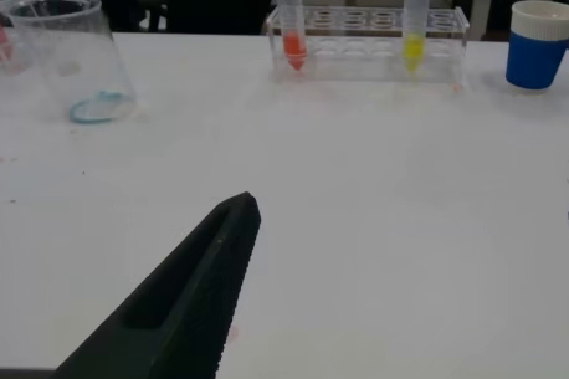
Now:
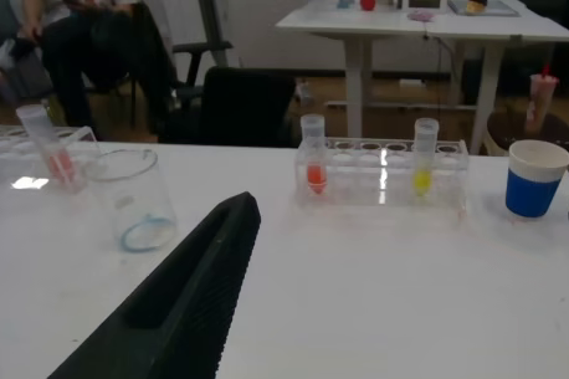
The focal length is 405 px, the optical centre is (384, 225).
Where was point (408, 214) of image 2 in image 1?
[398, 89]
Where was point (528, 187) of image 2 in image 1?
[532, 48]
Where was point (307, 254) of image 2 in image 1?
[286, 123]
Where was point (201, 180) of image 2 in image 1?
[166, 63]
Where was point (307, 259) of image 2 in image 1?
[286, 128]
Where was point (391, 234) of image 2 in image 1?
[381, 106]
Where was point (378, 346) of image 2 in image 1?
[368, 201]
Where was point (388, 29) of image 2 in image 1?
out of view
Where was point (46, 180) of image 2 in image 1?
out of view
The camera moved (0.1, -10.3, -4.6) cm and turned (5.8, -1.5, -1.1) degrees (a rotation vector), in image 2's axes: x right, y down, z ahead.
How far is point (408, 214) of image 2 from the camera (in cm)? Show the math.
Match in image 1: (398, 89)
Lens distortion: small
Corrected for the turn = (398, 89) rotated by (-5.8, 1.5, 1.1) degrees = (410, 134)
Disparity in y = 134 - 214 = -80 px
Pixels from centre = 134 - 225 = -91 px
Depth = (focal length * move down - pixels from centre * move ahead) / disparity = (405 * (-10.3) - (-91) * (-4.6)) / (-80) = (-4171.5 - 418.6) / (-80) = -4590.1 / (-80) = 57.4 cm
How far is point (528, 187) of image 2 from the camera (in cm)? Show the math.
Match in image 1: (532, 48)
Lens distortion: small
Corrected for the turn = (532, 48) rotated by (-5.8, 1.5, 1.1) degrees = (541, 96)
Disparity in y = 96 - 187 = -91 px
Pixels from centre = 96 - 225 = -129 px
Depth = (focal length * move down - pixels from centre * move ahead) / disparity = (405 * (-10.3) - (-129) * (-4.6)) / (-91) = (-4171.5 - 593.4) / (-91) = -4764.9 / (-91) = 52.4 cm
